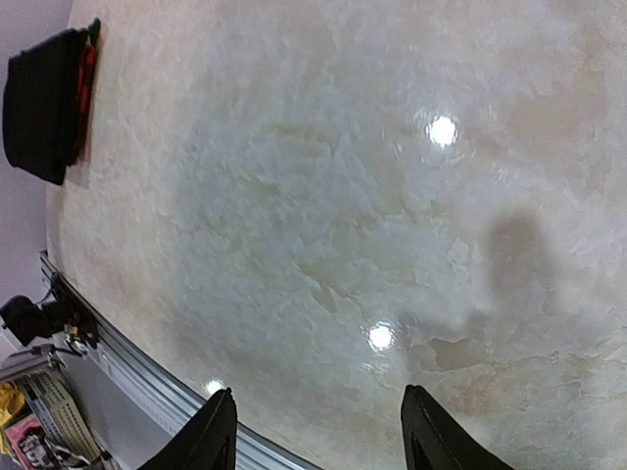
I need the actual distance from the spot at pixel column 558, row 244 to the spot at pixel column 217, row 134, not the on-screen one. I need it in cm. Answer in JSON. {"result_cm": 29.6}
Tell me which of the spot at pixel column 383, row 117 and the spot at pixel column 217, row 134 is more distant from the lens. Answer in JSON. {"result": "spot at pixel column 217, row 134"}
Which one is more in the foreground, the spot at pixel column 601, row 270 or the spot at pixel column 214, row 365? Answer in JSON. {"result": "spot at pixel column 601, row 270"}
